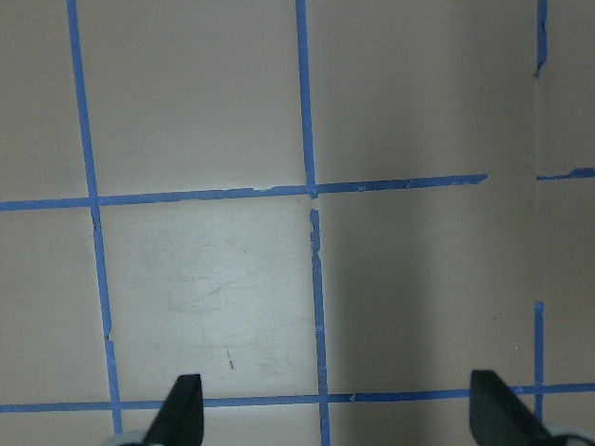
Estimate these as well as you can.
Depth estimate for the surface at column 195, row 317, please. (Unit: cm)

49.3 cm

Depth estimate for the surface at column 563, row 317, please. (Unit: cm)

47.7 cm

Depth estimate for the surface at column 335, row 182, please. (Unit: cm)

46.9 cm

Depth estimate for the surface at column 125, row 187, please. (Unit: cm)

47.9 cm

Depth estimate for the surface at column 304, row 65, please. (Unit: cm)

45.6 cm

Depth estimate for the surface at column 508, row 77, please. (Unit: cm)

45.0 cm

